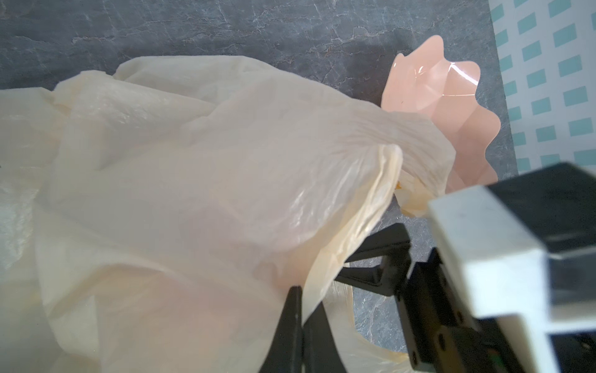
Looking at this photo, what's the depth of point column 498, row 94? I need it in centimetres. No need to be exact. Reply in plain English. In this image, the depth of point column 498, row 94 is roughly 49cm.
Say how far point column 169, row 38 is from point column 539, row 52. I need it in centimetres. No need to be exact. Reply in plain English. The direct distance between point column 169, row 38 and point column 539, row 52 works out to 75cm.
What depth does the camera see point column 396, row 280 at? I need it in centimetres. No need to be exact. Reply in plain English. The distance from the camera to point column 396, row 280 is 18cm.
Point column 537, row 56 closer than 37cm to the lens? no
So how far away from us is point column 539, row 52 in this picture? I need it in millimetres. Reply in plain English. Along the camera's viewing axis, point column 539, row 52 is 476mm out.
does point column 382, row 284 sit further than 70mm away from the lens yes
